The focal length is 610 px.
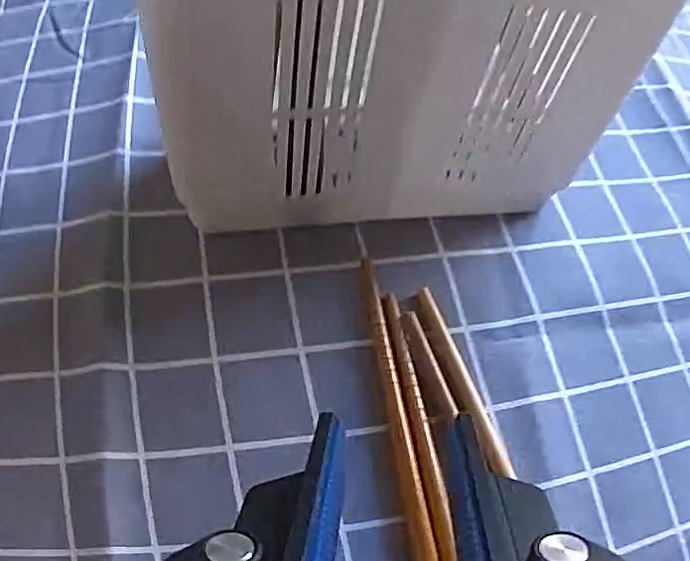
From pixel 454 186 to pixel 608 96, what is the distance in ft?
0.187

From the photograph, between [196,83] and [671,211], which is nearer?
[196,83]

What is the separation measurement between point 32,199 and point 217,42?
4.57 inches

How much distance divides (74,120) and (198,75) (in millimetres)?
113

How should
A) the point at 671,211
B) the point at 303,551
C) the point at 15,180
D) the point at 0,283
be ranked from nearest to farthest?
the point at 303,551
the point at 0,283
the point at 15,180
the point at 671,211

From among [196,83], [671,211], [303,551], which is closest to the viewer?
[303,551]

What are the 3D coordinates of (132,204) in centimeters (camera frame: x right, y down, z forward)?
(-7.4, -2.7, 20.4)

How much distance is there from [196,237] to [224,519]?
0.091 m

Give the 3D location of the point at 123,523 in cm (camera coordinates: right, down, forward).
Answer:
(-6.3, 6.7, 15.4)

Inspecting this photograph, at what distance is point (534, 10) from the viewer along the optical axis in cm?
12.8

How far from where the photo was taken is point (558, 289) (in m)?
0.203

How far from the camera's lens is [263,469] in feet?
0.545

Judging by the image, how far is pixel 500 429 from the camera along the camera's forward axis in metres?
0.178

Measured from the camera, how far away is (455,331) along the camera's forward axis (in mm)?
192

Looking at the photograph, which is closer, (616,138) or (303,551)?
(303,551)

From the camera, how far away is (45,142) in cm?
21.4

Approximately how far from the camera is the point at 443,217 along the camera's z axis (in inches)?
8.37

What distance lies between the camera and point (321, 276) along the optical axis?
0.197 m

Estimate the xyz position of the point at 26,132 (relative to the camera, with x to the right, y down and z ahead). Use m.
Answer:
(-0.128, -0.059, 0.216)

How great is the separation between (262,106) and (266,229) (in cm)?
6.1

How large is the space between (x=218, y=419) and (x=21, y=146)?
136 mm

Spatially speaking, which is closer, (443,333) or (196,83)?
(196,83)

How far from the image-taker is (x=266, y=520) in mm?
92
